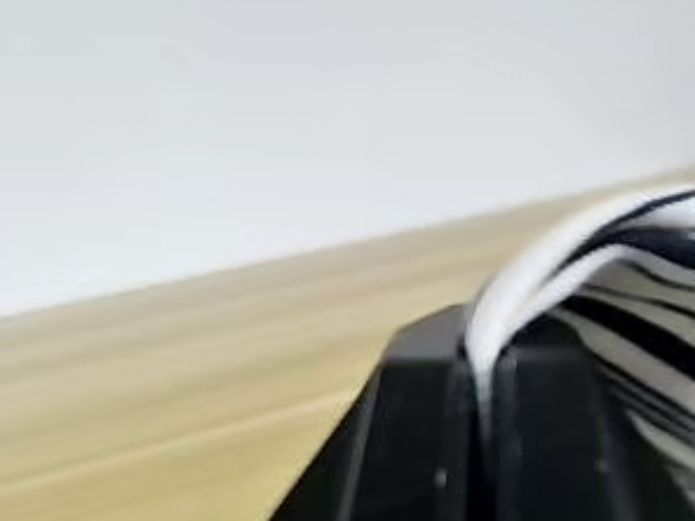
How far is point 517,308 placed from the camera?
0.077 m

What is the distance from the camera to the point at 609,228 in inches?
3.12

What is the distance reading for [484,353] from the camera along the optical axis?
0.075 meters

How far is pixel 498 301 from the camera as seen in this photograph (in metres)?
0.078

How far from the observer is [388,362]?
76 mm

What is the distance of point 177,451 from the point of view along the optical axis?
36.4 cm

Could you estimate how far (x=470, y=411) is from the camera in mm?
69
